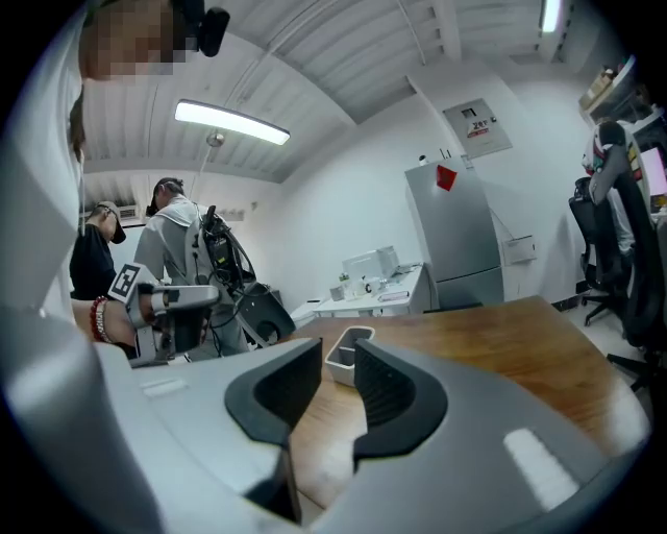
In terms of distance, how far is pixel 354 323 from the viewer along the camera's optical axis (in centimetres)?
66.0

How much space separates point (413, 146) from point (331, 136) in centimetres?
125.2

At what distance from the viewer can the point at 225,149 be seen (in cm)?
168.1

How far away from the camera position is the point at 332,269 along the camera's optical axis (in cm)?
227.3

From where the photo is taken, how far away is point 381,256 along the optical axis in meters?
1.08

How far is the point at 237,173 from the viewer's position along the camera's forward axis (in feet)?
6.94

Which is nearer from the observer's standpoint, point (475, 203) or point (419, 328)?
point (419, 328)

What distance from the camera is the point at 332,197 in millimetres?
2117

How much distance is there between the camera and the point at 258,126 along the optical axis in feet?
3.90

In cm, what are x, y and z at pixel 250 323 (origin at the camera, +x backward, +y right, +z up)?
(-76.7, -46.3, -33.0)

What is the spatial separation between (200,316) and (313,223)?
2.31 meters

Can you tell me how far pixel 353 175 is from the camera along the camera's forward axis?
6.166 ft

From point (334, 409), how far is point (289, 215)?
285.0 centimetres

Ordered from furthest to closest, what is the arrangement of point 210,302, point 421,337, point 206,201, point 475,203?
point 206,201 → point 475,203 → point 421,337 → point 210,302

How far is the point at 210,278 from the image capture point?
0.55 m

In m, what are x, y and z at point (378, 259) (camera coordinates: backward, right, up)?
(-1.038, 0.291, 0.029)

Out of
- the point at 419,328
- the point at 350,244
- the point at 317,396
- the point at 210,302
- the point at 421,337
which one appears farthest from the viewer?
the point at 350,244

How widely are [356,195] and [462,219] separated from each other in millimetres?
1304

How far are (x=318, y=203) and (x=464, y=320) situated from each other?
7.454ft

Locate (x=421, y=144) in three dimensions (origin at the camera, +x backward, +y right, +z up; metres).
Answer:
(-1.337, 0.928, 1.286)

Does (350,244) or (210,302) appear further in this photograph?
(350,244)

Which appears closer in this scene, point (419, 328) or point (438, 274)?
point (419, 328)

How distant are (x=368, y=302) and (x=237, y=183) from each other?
324.8 cm
